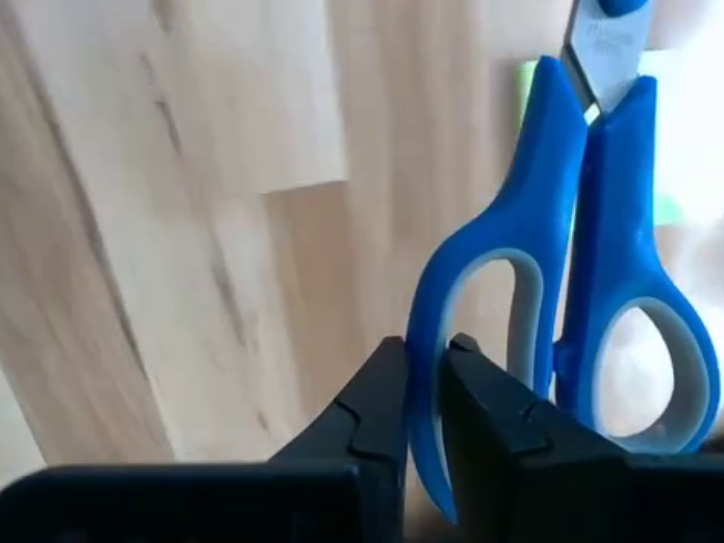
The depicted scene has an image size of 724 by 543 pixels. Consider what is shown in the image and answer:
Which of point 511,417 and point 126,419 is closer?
point 511,417

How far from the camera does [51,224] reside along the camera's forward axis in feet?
0.53

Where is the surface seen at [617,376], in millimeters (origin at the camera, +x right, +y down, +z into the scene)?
(135, 55, 259)

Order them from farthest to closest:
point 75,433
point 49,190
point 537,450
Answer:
point 75,433 > point 49,190 > point 537,450

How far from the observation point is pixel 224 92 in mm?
162

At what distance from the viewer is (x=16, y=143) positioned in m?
0.15

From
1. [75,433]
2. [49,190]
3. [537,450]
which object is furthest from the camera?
[75,433]

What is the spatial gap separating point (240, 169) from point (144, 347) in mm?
73

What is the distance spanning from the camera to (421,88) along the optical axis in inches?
7.07

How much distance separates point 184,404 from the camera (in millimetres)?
194

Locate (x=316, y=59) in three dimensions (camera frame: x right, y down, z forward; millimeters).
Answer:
(-15, -70, 167)

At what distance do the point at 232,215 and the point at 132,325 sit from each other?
0.05m

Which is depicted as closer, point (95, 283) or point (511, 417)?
point (511, 417)

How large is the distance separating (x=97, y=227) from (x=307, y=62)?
3.45 inches

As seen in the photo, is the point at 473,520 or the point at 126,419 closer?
the point at 473,520

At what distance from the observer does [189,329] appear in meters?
0.18

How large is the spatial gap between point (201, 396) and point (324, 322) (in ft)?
0.18

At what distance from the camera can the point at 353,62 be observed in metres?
0.17

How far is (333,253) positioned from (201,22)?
88 millimetres

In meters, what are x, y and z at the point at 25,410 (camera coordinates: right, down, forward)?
(-0.118, 0.049, 0.178)

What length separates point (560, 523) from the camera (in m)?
0.05

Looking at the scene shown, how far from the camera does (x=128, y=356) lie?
7.17 inches

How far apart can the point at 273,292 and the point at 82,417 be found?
0.08 meters
